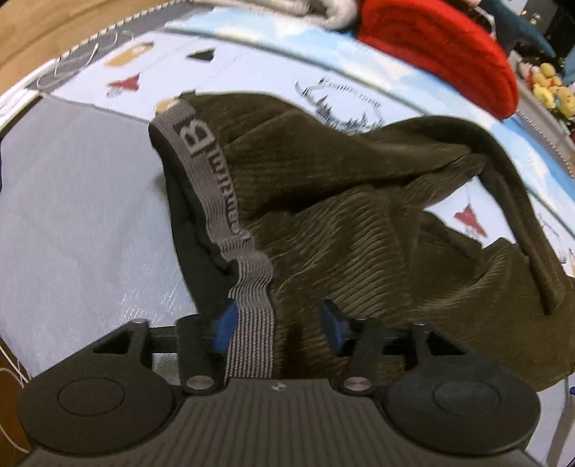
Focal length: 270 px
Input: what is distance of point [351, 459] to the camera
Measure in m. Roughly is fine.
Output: Somewhere near 0.04 m.
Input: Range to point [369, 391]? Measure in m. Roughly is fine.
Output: 0.06 m, roughly.
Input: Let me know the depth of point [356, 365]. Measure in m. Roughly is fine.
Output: That's 0.07 m.
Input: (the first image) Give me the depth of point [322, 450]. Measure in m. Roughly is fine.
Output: It's roughly 0.04 m from the lens.
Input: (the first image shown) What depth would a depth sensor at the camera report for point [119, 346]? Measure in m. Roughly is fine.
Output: Point [119, 346] sits about 0.08 m away.
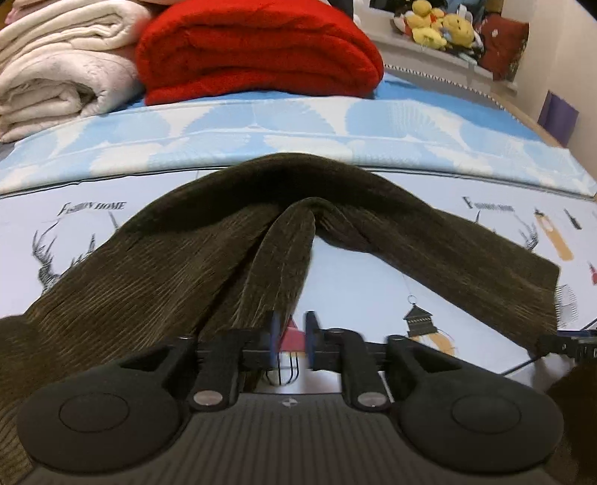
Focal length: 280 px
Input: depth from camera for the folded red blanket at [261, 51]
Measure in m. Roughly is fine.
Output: 0.47 m.
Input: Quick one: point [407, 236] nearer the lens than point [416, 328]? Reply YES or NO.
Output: NO.
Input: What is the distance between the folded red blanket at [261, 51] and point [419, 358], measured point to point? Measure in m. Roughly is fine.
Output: Best guess: 0.59 m.
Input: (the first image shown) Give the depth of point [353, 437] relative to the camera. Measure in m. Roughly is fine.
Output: It's roughly 0.04 m from the lens.
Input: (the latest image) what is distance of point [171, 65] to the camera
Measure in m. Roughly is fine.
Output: Its depth is about 0.45 m.
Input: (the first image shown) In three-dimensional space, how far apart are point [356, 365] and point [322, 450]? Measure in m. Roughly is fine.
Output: About 0.03 m, straight-line.
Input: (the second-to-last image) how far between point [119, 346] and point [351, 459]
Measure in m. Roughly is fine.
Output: About 0.08 m apart.
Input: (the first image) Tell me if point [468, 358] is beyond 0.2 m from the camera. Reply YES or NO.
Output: NO.
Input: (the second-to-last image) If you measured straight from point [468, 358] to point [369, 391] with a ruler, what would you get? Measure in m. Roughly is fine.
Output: It's about 0.03 m.
